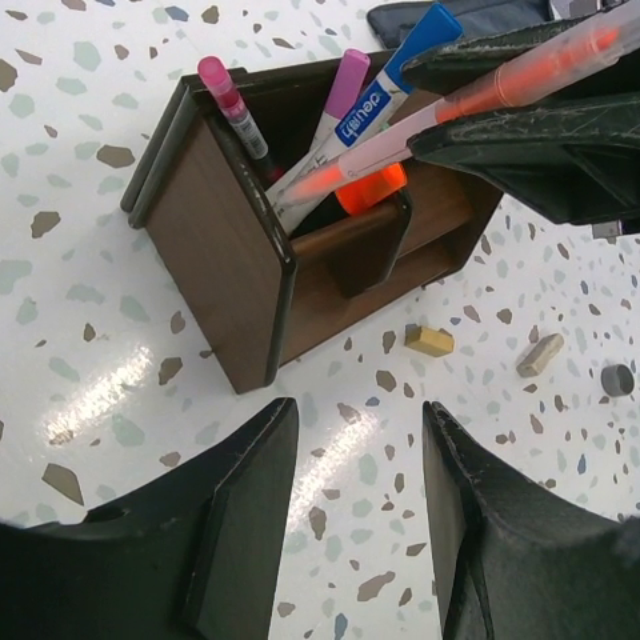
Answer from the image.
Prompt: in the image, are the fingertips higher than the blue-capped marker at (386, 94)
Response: no

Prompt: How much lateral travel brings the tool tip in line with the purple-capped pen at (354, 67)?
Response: left 0.6 cm

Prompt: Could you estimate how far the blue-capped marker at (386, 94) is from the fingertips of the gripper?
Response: 13.1 cm

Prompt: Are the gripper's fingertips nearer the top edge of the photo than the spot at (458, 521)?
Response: yes

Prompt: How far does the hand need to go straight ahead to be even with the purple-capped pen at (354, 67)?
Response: 16.4 cm

